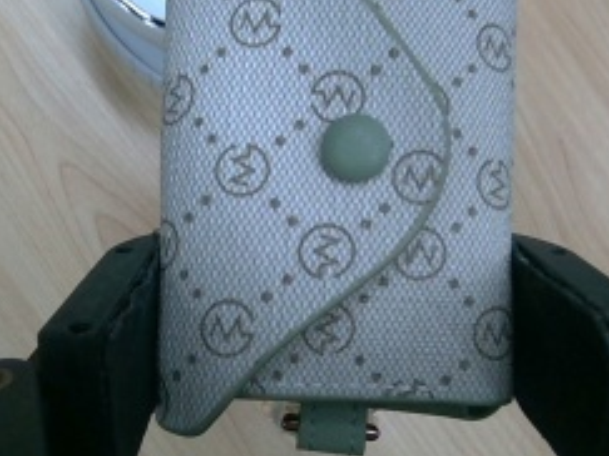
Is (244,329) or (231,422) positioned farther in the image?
(231,422)

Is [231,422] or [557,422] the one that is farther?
[231,422]

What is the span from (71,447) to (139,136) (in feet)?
0.658

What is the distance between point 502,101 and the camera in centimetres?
8.8

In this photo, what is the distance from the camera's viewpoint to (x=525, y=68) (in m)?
0.303

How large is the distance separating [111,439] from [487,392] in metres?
0.056

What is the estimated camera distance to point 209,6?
0.278 feet

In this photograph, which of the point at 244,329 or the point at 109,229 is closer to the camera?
the point at 244,329

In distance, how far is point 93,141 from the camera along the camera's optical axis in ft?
0.804

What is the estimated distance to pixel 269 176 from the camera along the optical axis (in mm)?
84

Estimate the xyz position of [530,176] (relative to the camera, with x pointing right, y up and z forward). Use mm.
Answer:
(122, 28, 299)

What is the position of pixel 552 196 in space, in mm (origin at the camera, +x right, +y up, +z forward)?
(135, 17, 302)

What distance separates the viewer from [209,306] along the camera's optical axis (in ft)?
0.275

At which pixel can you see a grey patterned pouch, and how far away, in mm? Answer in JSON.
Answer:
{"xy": [337, 186], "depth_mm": 84}

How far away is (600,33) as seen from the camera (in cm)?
31.6

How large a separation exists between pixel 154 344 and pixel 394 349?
0.038 m

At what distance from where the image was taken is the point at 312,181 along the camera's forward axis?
0.084 m
